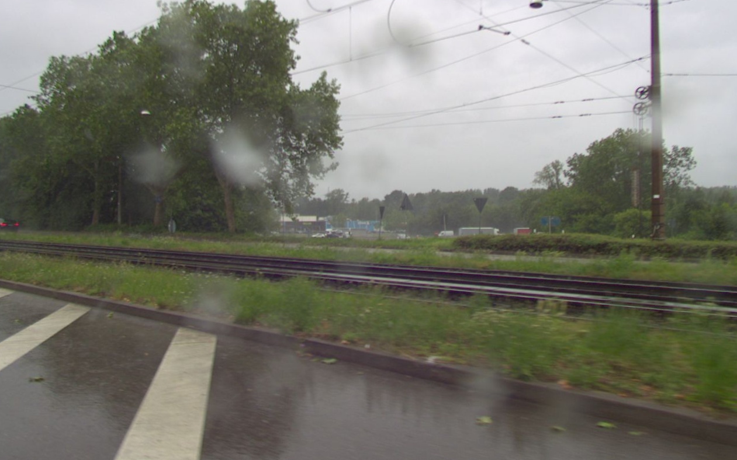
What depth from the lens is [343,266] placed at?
16.1 meters

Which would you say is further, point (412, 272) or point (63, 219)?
point (63, 219)

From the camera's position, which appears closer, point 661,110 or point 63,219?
point 661,110

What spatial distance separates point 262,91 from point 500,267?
2943 centimetres

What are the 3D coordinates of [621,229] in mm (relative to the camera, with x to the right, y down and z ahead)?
(31372, -167, 73545)

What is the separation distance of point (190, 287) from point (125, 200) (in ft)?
209

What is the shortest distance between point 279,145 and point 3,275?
3441 centimetres

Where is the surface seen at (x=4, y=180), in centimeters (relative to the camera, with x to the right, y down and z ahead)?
(-4461, -595, 6993)

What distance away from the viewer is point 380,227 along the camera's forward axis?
161 ft

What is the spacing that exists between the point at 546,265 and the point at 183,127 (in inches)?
1174

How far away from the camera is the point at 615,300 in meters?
9.30

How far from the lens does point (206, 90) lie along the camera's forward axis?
40837mm

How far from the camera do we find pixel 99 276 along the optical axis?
11043mm

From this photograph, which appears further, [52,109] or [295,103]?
[52,109]

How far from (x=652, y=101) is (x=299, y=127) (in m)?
24.2

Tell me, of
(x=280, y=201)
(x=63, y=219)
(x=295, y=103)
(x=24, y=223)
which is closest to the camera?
(x=295, y=103)

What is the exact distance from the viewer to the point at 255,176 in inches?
2210

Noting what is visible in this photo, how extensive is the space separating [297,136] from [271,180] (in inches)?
215

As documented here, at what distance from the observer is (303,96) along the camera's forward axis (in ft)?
142

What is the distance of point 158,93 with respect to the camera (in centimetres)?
4169

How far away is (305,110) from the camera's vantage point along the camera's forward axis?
137 ft

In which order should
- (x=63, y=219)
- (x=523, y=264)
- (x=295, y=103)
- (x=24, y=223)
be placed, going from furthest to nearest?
(x=24, y=223)
(x=63, y=219)
(x=295, y=103)
(x=523, y=264)

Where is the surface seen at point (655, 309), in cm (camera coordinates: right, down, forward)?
(404, 108, 842)
